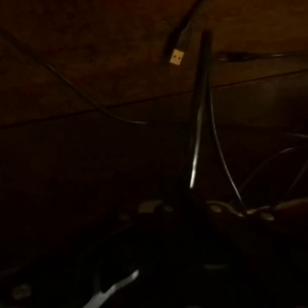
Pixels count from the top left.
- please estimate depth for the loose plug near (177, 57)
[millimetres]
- roughly 314 mm
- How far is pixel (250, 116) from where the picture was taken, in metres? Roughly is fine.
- roughly 0.39 m
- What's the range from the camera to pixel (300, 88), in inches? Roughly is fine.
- roughly 15 in
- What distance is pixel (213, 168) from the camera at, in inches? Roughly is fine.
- roughly 17 in
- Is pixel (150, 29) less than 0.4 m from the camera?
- yep
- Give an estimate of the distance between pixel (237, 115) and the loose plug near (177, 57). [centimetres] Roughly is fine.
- roughly 11 cm
